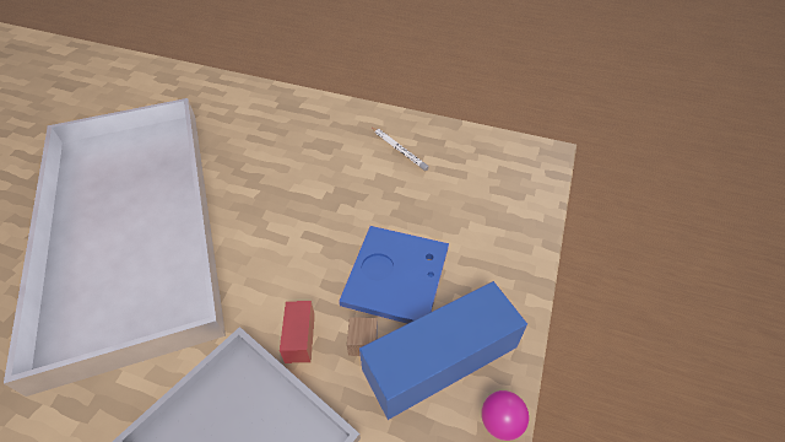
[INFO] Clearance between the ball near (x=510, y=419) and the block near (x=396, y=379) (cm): 3
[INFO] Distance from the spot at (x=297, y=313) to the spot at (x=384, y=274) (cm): 11
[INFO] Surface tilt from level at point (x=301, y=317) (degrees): 0
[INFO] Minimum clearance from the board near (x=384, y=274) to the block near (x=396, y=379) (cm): 1
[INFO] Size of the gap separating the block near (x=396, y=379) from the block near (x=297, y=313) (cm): 5
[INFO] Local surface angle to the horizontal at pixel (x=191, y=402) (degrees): 0
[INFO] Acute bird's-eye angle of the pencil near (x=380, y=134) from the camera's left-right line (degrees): 49
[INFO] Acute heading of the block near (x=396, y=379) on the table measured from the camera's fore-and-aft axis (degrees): 62
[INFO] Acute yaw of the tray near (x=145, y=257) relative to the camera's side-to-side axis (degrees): 71
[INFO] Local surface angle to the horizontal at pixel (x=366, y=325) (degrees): 0
